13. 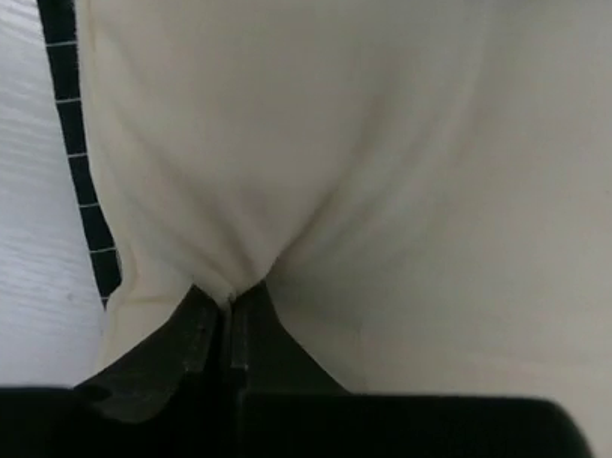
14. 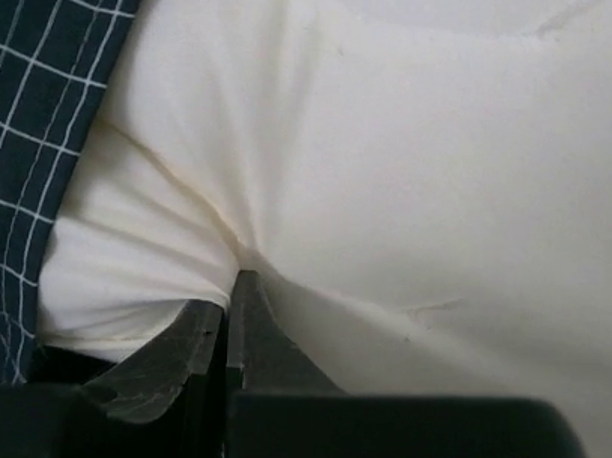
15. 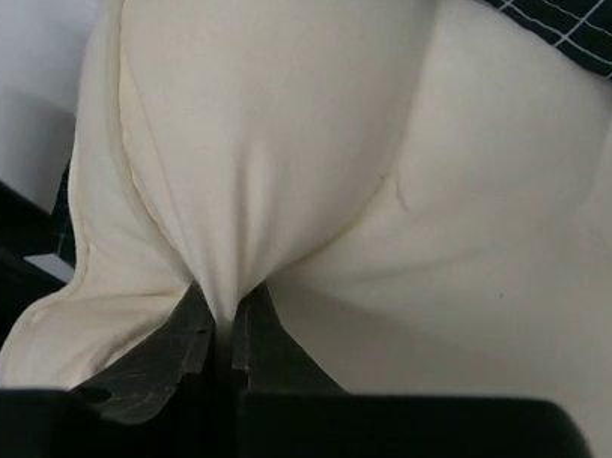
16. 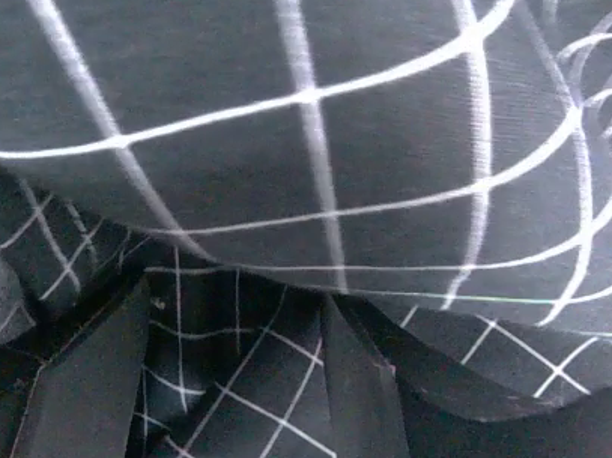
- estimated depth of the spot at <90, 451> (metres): 0.098
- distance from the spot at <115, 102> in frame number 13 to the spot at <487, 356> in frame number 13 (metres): 0.147
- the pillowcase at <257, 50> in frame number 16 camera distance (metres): 0.062
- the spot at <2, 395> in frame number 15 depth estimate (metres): 0.035
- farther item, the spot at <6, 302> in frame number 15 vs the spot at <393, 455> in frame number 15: spot at <6, 302> in frame number 15
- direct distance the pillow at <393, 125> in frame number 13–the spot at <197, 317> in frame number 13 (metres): 0.086
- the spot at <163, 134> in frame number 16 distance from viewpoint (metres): 0.068
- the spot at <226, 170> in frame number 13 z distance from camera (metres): 0.159
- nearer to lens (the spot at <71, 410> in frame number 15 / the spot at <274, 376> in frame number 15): spot at <71, 410> in frame number 15
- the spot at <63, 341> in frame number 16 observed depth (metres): 0.094
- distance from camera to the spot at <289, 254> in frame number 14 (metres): 0.153
